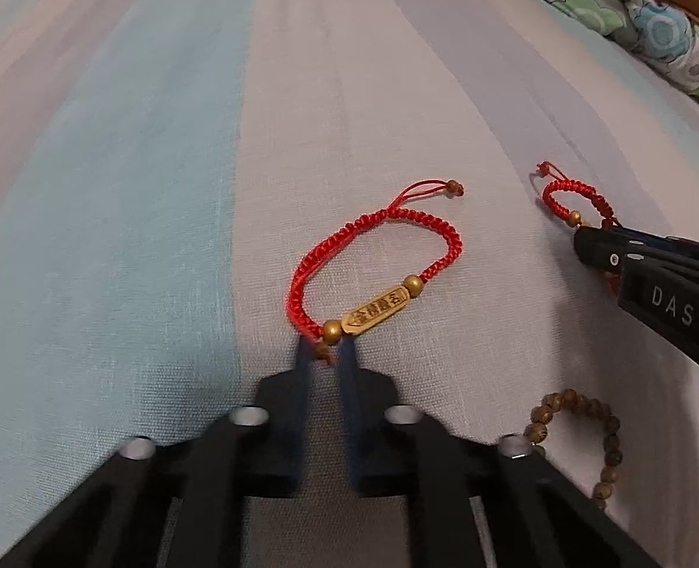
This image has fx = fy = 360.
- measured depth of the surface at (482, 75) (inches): 9.2
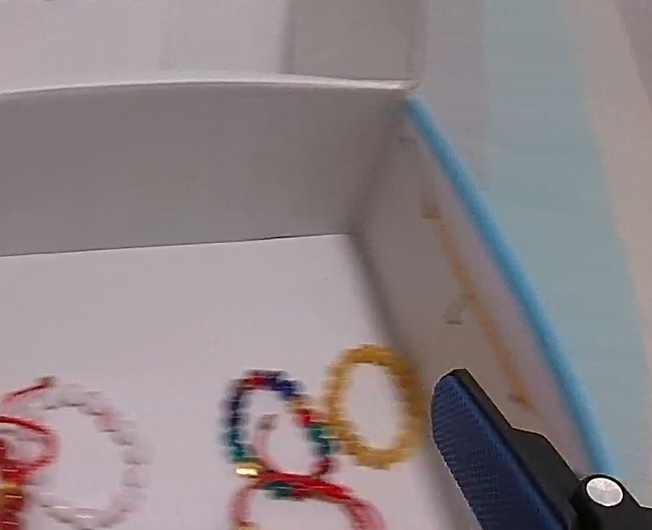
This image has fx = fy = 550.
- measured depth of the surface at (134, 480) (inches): 9.4
